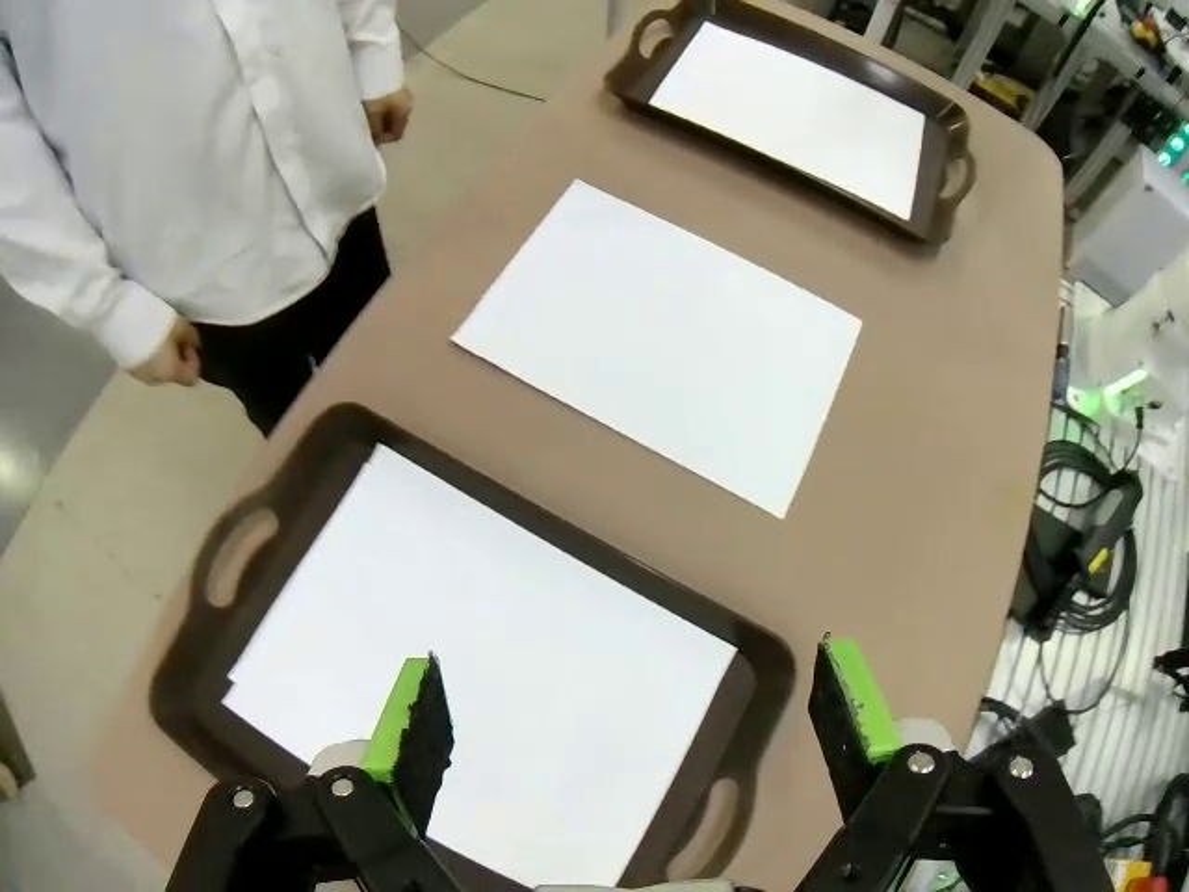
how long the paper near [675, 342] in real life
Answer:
about 29.6 centimeters
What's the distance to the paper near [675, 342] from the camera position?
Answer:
about 54.5 centimeters
